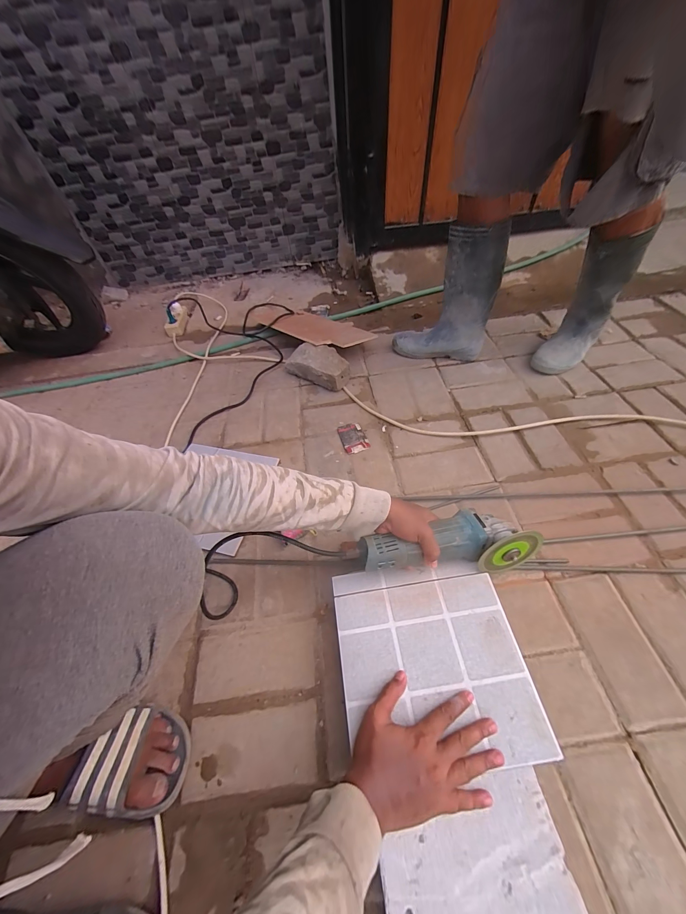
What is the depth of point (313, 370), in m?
0.88
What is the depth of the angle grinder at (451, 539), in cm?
48.7
